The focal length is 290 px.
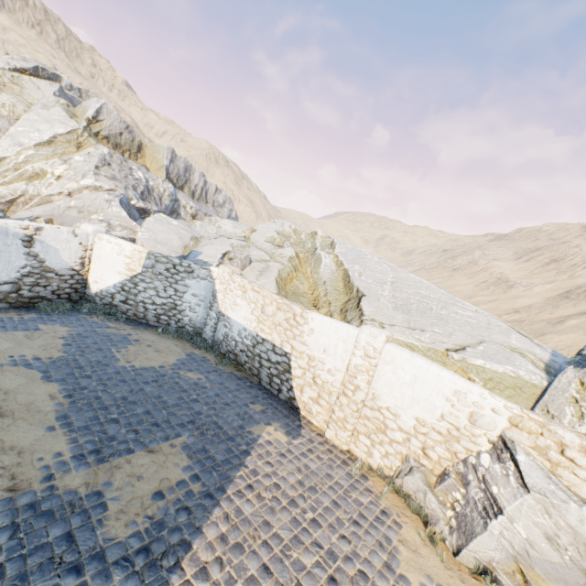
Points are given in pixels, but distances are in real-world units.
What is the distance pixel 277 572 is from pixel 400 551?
7.86 ft

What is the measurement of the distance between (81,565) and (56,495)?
125cm

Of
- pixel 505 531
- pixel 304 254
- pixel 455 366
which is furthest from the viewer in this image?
pixel 304 254

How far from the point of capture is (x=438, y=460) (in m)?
6.38

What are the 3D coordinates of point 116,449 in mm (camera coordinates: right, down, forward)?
(-3433, 3041, 5707)

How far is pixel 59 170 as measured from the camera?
755 inches

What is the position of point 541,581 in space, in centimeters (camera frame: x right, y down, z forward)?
(413, 479, 486)

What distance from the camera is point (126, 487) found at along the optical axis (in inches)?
197

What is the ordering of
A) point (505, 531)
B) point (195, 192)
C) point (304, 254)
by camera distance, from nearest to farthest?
point (505, 531)
point (304, 254)
point (195, 192)

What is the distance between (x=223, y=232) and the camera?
73.0 ft

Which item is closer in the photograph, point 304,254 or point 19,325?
point 19,325

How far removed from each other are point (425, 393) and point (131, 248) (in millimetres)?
11521

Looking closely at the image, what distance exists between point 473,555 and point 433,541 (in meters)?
0.67

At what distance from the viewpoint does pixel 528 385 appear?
809 cm

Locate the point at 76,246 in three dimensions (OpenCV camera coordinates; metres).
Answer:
(-8.35, -1.78, 11.30)

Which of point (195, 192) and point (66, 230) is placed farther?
point (195, 192)

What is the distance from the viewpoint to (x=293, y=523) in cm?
523

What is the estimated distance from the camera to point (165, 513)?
4.77m

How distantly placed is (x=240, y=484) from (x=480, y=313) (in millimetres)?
10027

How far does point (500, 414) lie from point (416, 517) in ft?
9.16

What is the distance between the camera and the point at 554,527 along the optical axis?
4.78 m

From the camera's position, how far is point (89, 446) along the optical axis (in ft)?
18.4

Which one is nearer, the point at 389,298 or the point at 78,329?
the point at 78,329
